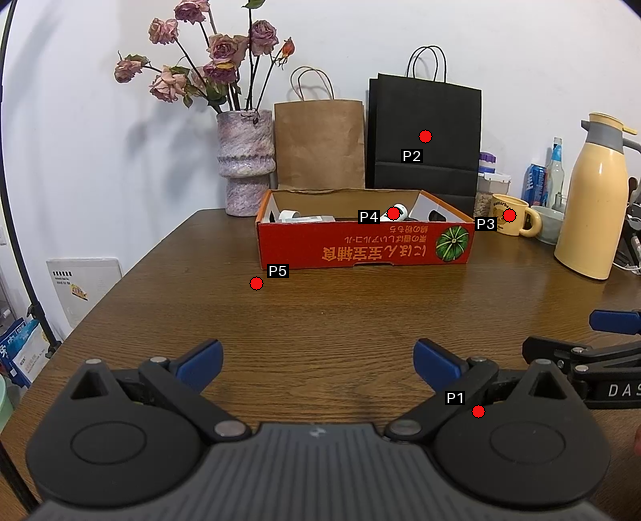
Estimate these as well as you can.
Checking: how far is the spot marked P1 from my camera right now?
It's about 6.1 cm away.
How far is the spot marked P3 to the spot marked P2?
Just about 25.9 cm.
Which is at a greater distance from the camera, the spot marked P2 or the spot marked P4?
The farther one is the spot marked P2.
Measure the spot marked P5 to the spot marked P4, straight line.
About 24.6 cm apart.
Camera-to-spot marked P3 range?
I'd say 57.2 cm.
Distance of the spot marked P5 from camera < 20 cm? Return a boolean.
false
